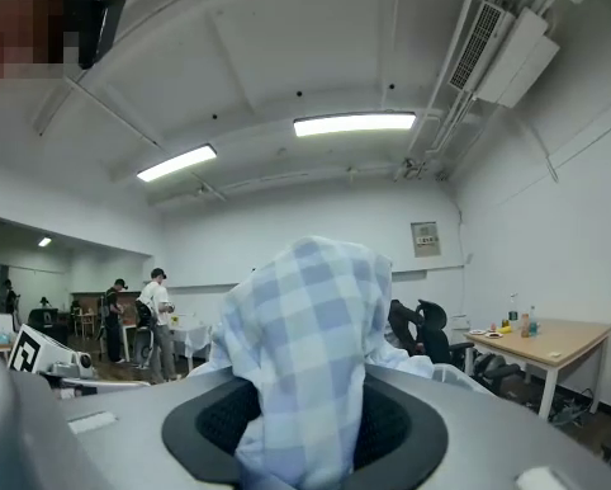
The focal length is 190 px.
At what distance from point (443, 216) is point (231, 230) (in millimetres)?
3656

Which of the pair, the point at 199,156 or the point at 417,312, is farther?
the point at 199,156

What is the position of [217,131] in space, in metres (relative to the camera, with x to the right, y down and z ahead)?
(-1.112, -1.470, 2.167)

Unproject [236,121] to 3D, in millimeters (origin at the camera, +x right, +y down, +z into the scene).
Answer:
(-857, -1569, 2144)

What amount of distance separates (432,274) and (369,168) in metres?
1.90

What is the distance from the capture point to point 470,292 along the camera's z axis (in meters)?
2.35

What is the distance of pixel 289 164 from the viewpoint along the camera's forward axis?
114.05 inches

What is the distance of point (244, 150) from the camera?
8.659 ft

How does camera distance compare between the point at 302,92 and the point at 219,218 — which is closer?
the point at 302,92

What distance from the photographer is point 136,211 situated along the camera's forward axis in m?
3.00

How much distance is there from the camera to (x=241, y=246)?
3.25 metres

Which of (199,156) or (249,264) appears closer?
(199,156)

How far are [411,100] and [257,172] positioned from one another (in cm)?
237.2

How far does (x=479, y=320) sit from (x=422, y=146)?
2.71 meters

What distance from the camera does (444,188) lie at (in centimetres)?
285.4

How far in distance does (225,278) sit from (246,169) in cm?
190.4

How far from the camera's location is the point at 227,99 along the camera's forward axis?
1909 millimetres

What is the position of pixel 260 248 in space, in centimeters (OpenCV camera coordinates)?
(-76.3, 4.9, 319.0)

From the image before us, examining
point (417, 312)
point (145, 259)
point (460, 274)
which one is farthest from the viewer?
point (145, 259)

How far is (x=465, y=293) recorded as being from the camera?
2.48 m

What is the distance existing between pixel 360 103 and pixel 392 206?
1607 mm

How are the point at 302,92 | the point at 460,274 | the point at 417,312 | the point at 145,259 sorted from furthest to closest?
the point at 145,259 → the point at 460,274 → the point at 302,92 → the point at 417,312

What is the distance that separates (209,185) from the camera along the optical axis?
2910 mm
